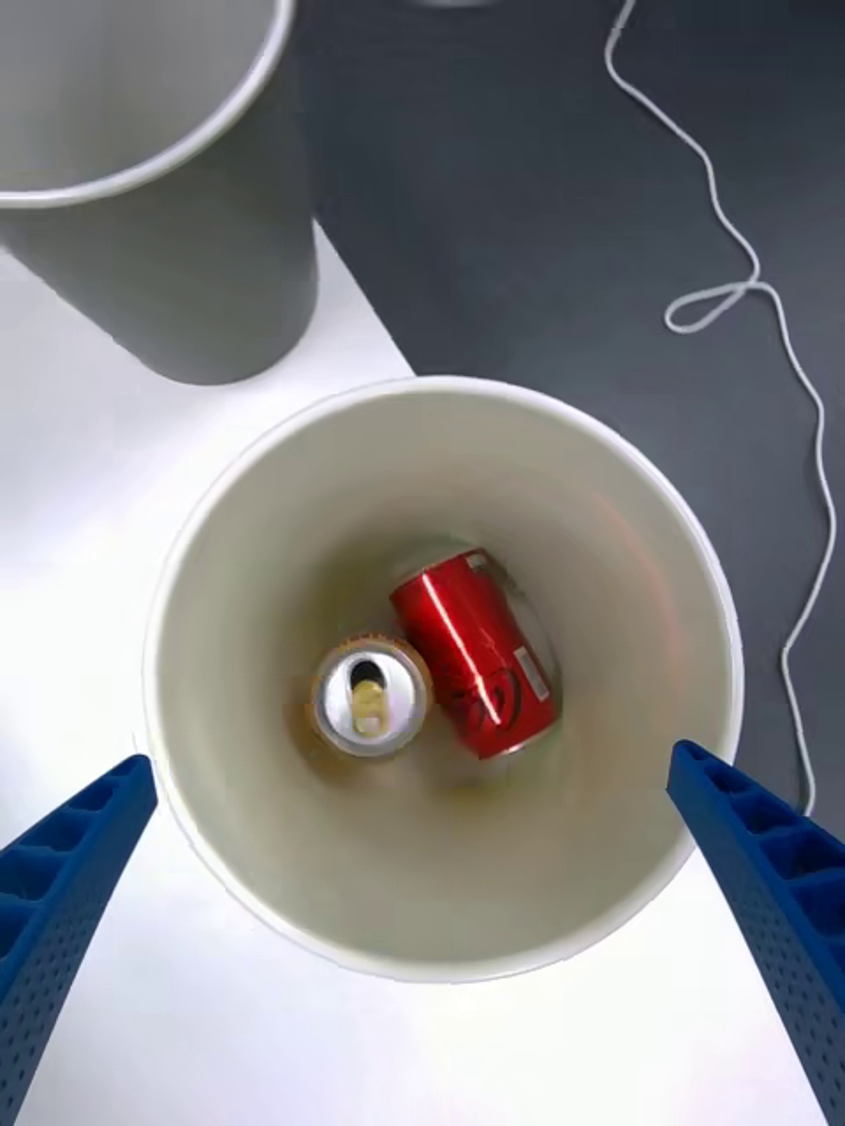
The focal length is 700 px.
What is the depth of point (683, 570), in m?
0.25
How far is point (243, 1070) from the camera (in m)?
0.42
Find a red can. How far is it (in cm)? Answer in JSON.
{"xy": [472, 655], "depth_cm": 40.3}
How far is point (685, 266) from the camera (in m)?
1.33
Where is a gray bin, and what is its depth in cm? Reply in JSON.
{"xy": [157, 227], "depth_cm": 31.6}
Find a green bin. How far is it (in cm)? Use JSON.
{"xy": [227, 579], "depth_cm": 28.5}
